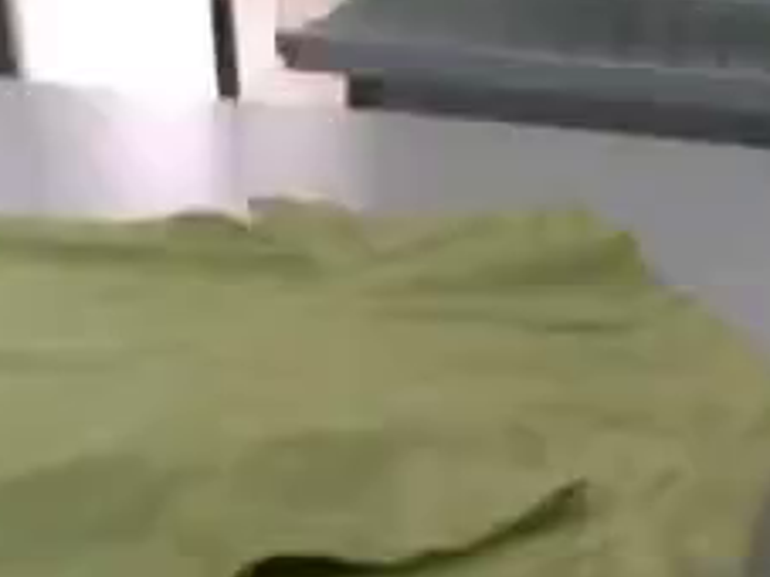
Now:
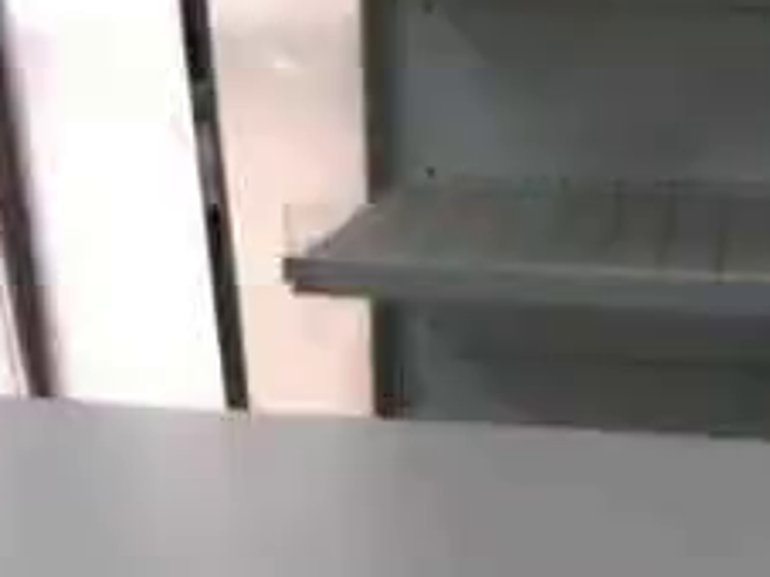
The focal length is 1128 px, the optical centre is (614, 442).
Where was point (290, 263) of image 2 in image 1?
[283, 37]
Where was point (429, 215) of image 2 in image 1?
[408, 7]
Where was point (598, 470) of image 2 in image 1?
[567, 147]
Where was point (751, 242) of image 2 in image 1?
[702, 47]
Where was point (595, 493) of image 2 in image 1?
[564, 158]
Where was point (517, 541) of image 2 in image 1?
[506, 176]
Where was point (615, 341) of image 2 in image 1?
hidden
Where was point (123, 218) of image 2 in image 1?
[106, 13]
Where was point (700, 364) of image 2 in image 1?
hidden
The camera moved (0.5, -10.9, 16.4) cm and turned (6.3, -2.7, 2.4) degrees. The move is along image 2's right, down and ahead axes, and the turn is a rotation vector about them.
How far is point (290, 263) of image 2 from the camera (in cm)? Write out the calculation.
Same point in image 1: (283, 37)
Lens distortion: small
Corrected for the turn = (283, 37) rotated by (-6.3, 2.7, -2.4) degrees = (336, 189)
Shift in y = 189 − 263 = -74 px
Pixels from centre = 189 − 442 = -253 px
Depth = (focal length × move down − pixels from centre × move ahead) / shift = (1128 × (-10.9) − (-253) × 16.4) / (-74) = (-12295.2 − (-4149.2)) / (-74) = -8146 / (-74) = 110.1 cm
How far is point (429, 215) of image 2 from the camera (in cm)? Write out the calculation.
Same point in image 1: (408, 7)
Lens distortion: small
Corrected for the turn = (408, 7) rotated by (-6.3, 2.7, -2.4) degrees = (454, 154)
Shift in y = 154 − 215 = -61 px
Pixels from centre = 154 − 442 = -288 px
Depth = (focal length × move down − pixels from centre × move ahead) / shift = (1128 × (-10.9) − (-288) × 16.4) / (-61) = (-12295.2 − (-4723.2)) / (-61) = -7572 / (-61) = 124.1 cm
